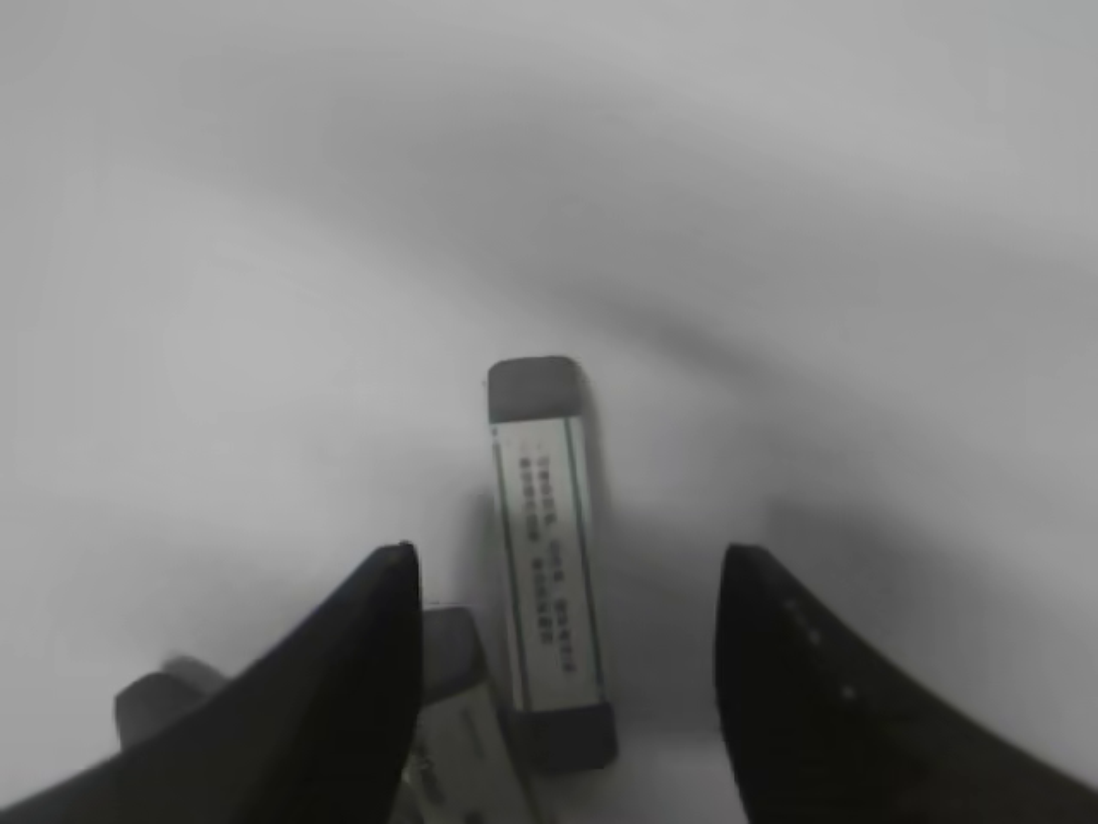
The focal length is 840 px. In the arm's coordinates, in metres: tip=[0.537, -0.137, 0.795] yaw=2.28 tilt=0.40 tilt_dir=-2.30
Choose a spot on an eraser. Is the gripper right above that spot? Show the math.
Eraser: at (549, 557)
Going straight down, the gripper lands at: (570, 573)
Offset right in the picture: about -0.003 m
Offset up in the picture: about 0.003 m
Picture right, in the arm's axes = (cos(yaw), sin(yaw)) = (cos(2.28), sin(2.28)) = (-0.651, 0.759)
Picture up, in the arm's axes = (-sin(yaw), cos(yaw)) = (-0.759, -0.651)
Move = offset right * picture right + offset up * picture up = -0.003 * (-0.651, 0.759) + 0.003 * (-0.759, -0.651) = (0.000, -0.004) m
Goal = tip + move = (0.537, -0.137) + (0.000, -0.004) = (0.537, -0.141) m
Length of the move = sqrt(0.000^2 + (-0.004)^2) = 0.004 m
Lined up (within 0.02 m)? 0.004 < 0.02, so yes
